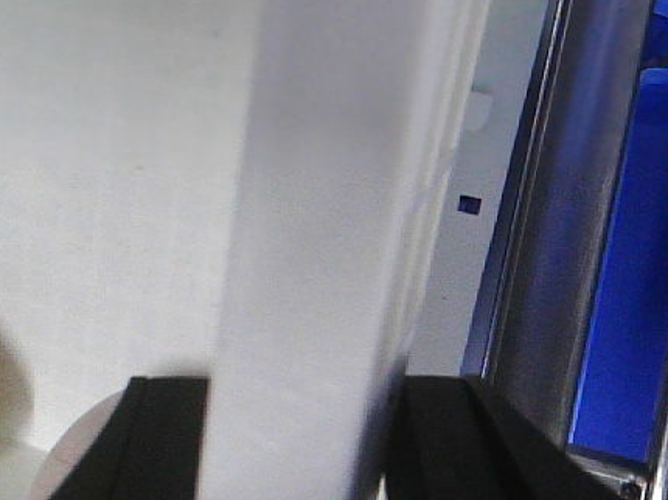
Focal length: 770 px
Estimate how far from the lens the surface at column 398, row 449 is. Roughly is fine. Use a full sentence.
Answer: From the lens, the surface at column 398, row 449 is about 10 cm away.
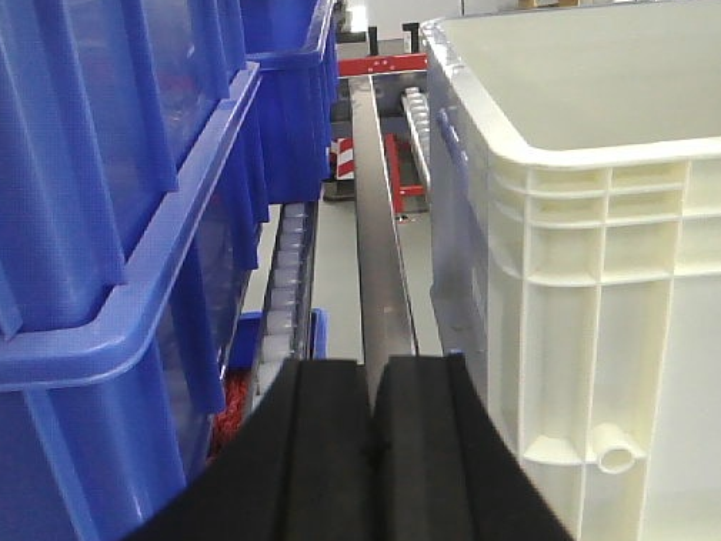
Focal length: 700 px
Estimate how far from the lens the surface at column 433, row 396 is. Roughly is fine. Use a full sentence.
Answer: From the lens, the surface at column 433, row 396 is about 10 cm away.
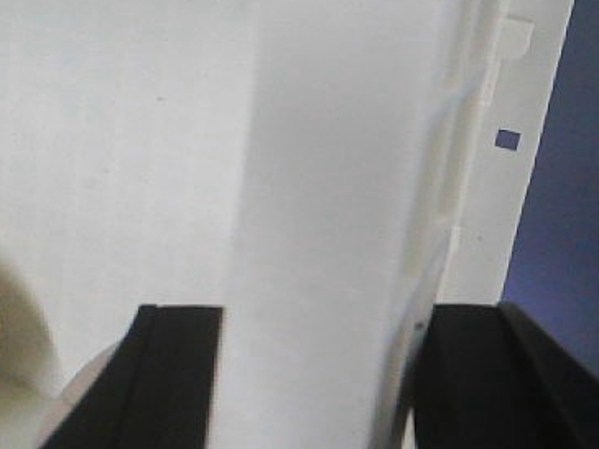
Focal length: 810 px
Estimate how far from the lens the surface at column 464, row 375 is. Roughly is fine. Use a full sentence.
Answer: From the lens, the surface at column 464, row 375 is about 9 cm away.
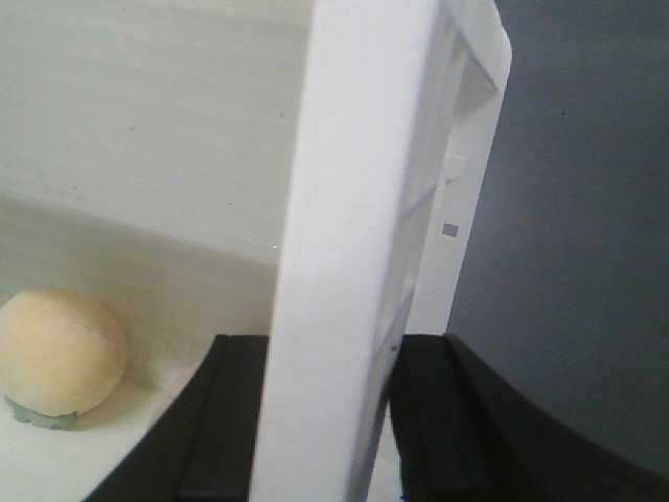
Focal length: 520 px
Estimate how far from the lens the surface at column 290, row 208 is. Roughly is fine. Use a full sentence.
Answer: From the lens, the surface at column 290, row 208 is about 7 cm away.
